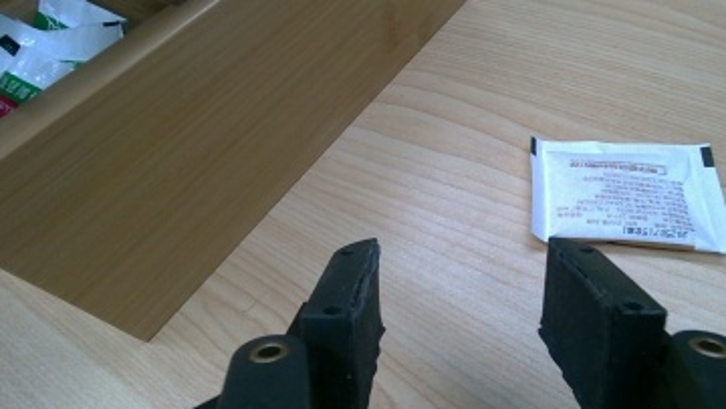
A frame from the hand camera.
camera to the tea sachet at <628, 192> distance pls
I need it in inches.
The tea sachet at <628, 192> sits about 6.2 inches away.
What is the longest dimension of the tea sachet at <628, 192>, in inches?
Estimated 2.7 inches.
